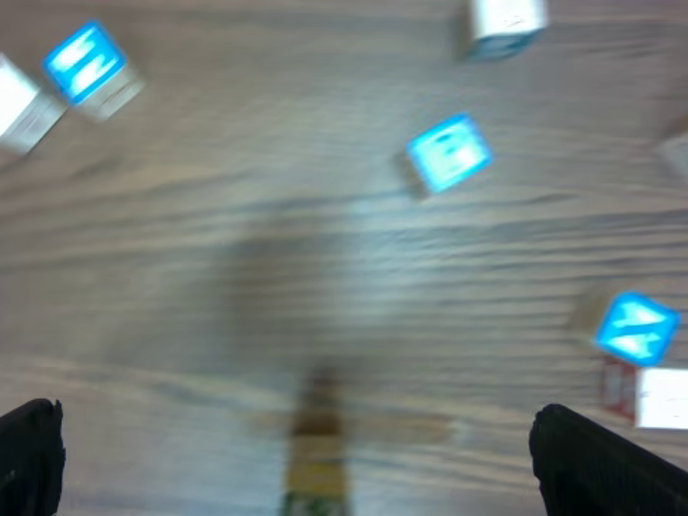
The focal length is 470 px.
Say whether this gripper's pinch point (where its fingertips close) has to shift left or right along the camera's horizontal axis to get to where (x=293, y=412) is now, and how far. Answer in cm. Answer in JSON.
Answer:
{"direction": "left", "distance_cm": 2.2}

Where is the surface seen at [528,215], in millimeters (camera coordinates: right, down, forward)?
(102, -24, 267)

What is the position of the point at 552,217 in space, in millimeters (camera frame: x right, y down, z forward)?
(116, -23, 268)

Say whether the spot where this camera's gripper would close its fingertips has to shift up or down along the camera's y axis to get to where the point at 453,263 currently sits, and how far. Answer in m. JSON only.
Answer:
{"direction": "up", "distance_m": 0.032}

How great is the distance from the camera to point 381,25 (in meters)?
0.263

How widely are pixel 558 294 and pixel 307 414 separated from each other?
15.6 centimetres

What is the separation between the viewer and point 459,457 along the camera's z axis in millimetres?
267

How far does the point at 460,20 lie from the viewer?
262mm

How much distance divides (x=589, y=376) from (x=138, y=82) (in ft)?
0.988

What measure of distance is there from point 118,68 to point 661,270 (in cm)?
31.2

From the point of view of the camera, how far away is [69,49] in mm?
224

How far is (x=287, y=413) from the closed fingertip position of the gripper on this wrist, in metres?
0.177

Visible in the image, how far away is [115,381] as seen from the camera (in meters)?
0.257

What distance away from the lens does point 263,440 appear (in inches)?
10.28

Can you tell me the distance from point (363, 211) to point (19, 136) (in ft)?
0.627

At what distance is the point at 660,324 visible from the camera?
23.9 cm

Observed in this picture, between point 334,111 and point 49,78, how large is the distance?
6.52 inches

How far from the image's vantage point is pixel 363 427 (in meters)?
0.264

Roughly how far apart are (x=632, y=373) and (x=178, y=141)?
0.898 ft

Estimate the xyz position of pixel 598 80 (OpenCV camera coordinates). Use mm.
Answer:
(142, -99, 269)

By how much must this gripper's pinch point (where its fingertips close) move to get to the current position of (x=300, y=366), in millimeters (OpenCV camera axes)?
(-18, 27, 167)

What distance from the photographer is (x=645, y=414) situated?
241mm
